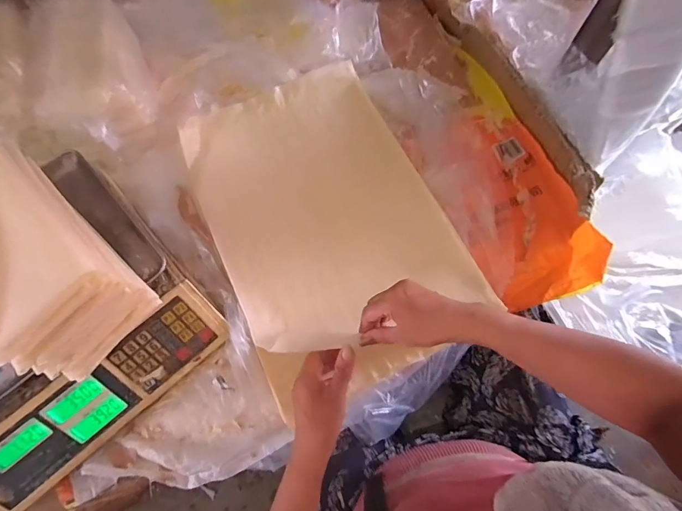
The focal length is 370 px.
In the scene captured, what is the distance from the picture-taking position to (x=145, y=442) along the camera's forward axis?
0.458m

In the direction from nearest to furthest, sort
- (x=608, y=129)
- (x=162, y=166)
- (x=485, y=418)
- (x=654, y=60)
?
(x=654, y=60), (x=608, y=129), (x=485, y=418), (x=162, y=166)

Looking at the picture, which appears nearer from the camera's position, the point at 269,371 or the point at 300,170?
the point at 269,371

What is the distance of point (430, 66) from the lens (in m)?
0.696

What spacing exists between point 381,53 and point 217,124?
1.088ft

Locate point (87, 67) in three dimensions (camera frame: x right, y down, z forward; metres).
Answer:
(-0.365, -0.269, 0.529)

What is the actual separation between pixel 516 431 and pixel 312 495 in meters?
0.312

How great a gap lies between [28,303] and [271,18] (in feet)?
2.112

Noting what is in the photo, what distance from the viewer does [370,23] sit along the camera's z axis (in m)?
0.680

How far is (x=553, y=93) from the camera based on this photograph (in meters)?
0.550

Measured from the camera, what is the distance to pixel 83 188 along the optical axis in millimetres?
475

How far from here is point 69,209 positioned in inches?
15.80

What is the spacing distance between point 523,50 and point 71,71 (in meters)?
0.685

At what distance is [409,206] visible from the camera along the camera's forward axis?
0.579 m

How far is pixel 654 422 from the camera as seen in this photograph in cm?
32.3

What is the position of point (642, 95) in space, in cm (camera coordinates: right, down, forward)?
(36.4, -19.3, 46.2)

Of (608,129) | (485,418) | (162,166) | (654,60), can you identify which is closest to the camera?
(654,60)

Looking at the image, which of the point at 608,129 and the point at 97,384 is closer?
the point at 97,384

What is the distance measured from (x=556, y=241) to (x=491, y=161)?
0.163 m

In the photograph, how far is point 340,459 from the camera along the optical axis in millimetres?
516

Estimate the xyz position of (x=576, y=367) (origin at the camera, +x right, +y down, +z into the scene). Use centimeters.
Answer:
(21.5, 10.3, 34.4)

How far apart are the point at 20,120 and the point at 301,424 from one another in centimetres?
57.5
